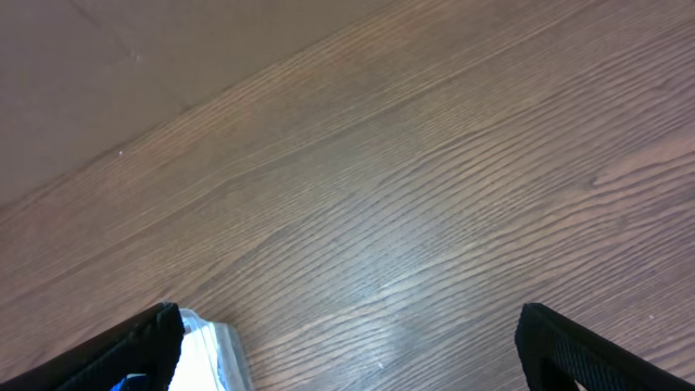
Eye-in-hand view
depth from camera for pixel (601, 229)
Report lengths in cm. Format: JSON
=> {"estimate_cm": 37.2}
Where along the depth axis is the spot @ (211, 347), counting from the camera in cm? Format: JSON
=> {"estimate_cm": 36.6}
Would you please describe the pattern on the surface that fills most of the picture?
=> Wavy, streaky wood grain
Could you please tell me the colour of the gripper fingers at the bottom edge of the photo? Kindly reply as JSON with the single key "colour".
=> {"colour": "black"}
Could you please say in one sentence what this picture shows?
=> A close view from above of a brown wood-grain surface, with two dark gripper fingers at the lower corners and a partly visible white and blue item beside the left one.
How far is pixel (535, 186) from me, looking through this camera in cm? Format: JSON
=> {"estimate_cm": 40.1}
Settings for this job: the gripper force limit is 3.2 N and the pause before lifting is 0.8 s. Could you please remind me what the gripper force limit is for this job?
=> 3.2 N
